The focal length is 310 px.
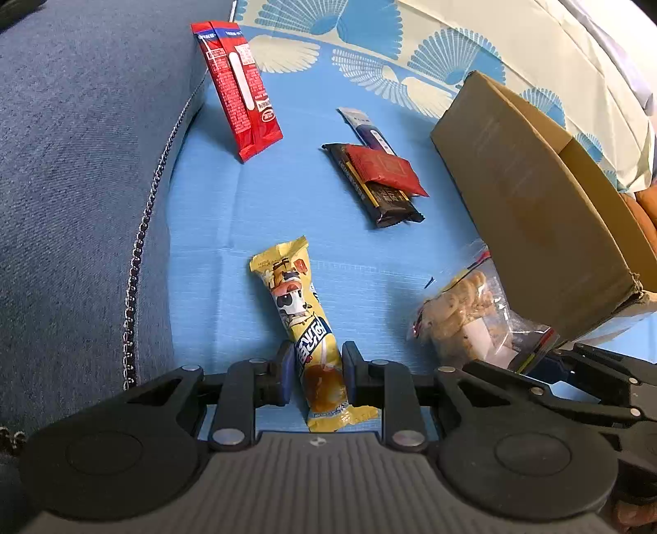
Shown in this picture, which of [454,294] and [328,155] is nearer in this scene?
[454,294]

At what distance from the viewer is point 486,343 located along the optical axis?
0.156m

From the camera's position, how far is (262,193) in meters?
0.244

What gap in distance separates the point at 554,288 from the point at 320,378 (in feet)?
0.718

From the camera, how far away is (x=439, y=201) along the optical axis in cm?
31.8

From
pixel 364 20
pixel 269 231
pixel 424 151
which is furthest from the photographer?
pixel 364 20

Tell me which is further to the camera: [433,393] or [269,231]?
[269,231]

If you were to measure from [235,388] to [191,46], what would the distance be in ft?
0.826

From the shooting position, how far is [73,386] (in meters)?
0.070

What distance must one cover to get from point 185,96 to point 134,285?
18.4 centimetres

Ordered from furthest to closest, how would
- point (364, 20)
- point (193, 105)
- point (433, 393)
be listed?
1. point (364, 20)
2. point (193, 105)
3. point (433, 393)

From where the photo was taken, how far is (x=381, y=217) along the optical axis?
24.9 centimetres

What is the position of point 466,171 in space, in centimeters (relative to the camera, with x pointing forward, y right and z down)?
(33.0, 18.0, -12.6)

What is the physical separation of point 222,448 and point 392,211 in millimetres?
234

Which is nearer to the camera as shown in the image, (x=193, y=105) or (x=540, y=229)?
(x=540, y=229)

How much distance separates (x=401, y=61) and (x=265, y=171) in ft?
1.459

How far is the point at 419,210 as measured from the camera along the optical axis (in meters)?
0.295

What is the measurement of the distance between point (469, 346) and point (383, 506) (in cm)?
14.3

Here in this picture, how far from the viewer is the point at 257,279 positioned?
20.0cm

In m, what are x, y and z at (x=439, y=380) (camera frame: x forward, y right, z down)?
(0.089, 0.038, 0.034)

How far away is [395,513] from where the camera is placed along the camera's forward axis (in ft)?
0.125

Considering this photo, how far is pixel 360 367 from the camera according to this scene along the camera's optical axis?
0.371 ft

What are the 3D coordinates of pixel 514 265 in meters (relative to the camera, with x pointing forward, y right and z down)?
(0.258, 0.192, -0.008)
